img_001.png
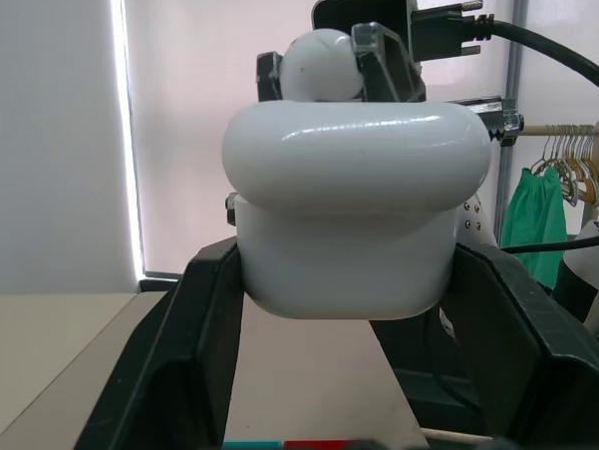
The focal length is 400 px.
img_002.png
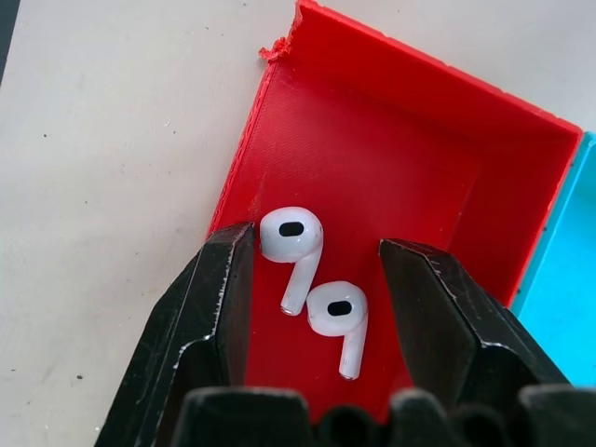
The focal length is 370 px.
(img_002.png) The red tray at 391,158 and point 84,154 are 9.0 cm apart.
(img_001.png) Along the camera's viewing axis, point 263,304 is 9.3 cm out.
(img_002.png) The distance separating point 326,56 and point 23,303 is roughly 11.2 cm.
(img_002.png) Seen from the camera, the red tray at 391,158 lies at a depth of 10.9 cm.
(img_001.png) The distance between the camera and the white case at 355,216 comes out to 8.0 cm.
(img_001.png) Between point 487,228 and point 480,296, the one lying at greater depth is point 487,228.
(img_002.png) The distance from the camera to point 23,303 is 10.8 cm.
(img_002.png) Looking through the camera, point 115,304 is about 11.1 cm away.
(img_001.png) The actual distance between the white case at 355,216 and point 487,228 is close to 27.6 cm.
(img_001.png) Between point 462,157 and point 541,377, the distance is 3.8 cm.
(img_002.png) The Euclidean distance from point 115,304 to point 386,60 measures 10.1 cm.
